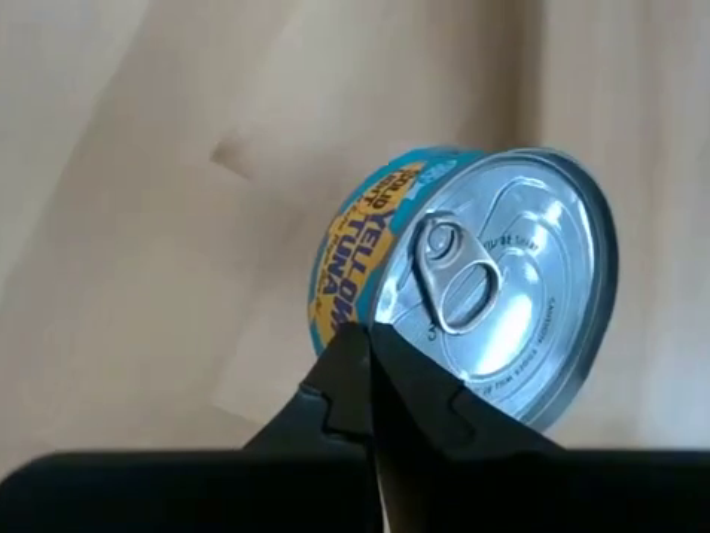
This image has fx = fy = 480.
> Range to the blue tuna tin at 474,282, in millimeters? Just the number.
128
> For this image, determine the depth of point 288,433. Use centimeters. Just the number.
6.0
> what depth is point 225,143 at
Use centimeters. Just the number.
19.9
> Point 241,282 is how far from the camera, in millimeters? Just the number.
215
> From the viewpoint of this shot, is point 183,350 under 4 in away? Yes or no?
No
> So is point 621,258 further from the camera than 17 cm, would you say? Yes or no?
Yes
